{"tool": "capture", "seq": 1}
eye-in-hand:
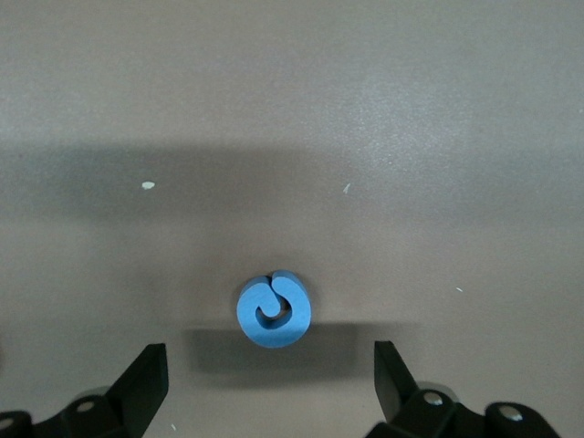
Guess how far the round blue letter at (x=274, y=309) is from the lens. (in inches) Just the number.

5.8

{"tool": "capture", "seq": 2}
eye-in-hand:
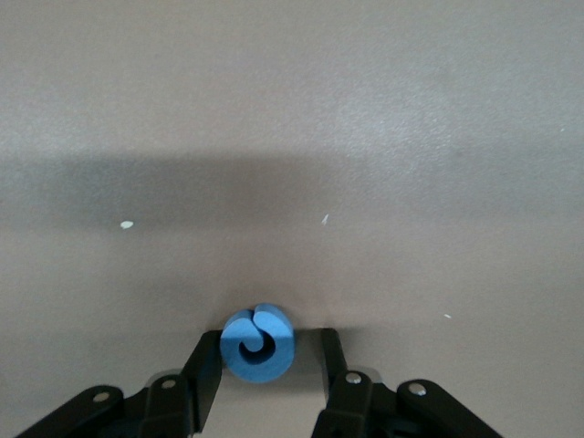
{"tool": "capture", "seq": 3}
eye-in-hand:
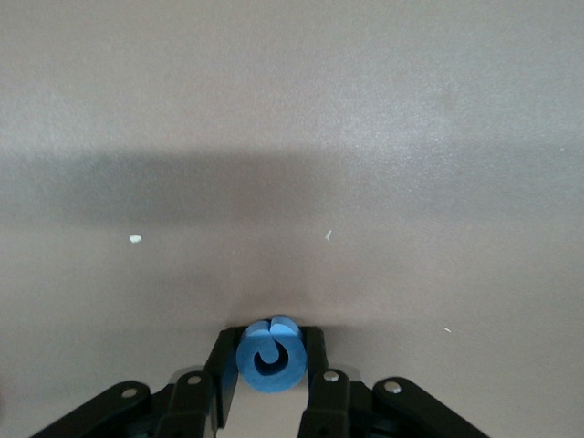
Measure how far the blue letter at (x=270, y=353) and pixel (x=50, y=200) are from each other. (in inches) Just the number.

4.4

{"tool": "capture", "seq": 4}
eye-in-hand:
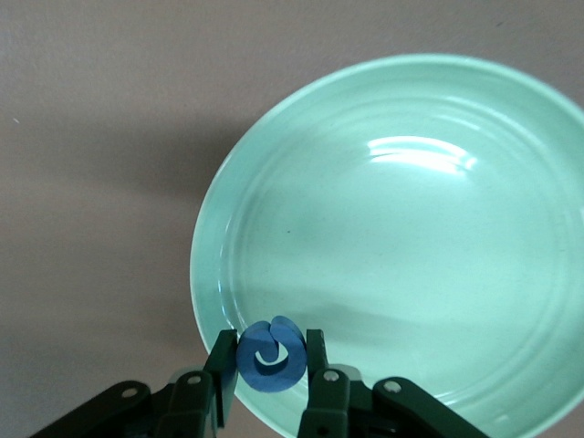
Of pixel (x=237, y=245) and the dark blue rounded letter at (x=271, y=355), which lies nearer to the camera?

dark blue rounded letter at (x=271, y=355)

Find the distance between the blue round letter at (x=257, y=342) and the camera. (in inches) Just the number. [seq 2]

5.7

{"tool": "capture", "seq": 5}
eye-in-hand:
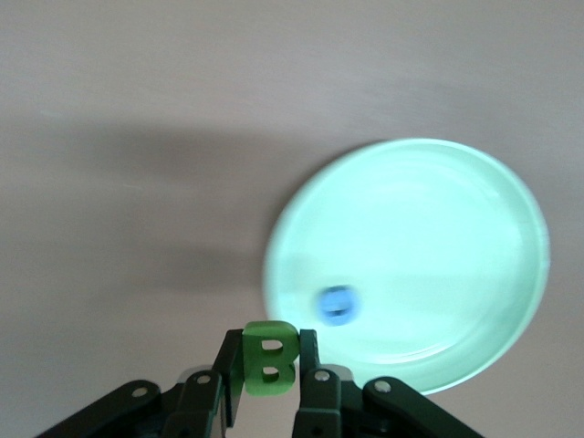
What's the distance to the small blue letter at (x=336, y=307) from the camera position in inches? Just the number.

10.7

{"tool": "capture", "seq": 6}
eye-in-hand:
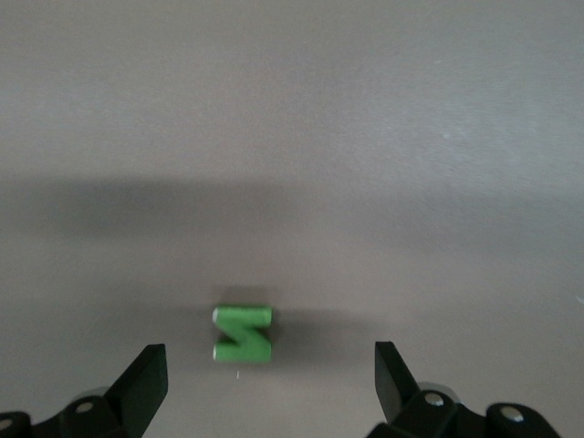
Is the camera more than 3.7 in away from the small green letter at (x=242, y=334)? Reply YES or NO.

YES

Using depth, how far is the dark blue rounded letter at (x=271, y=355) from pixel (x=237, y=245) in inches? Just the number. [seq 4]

2.3

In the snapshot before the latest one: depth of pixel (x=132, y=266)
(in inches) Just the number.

10.4

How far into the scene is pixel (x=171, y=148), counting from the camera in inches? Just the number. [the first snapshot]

5.6

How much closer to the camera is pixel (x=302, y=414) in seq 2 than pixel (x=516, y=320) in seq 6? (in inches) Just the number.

1.3

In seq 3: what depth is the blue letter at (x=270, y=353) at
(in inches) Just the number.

5.7

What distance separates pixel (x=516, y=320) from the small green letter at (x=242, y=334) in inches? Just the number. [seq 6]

5.9

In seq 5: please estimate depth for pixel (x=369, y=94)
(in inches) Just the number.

9.5

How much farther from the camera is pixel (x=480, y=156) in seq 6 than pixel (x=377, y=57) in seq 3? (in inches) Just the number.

1.7

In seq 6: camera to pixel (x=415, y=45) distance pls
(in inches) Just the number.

6.9

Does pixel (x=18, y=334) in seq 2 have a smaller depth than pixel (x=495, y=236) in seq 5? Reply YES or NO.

YES

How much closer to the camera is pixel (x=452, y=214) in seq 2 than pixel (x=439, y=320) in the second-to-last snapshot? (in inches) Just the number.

5.4

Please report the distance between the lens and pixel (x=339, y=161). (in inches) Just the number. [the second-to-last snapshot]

10.0

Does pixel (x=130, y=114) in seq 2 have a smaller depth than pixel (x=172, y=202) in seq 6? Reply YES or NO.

YES

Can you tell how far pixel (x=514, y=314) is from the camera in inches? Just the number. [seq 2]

6.1

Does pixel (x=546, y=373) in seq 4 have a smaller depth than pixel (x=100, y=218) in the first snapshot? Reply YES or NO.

NO

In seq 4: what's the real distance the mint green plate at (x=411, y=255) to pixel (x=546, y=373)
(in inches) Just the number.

3.4

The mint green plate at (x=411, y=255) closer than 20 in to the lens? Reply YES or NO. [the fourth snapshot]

YES

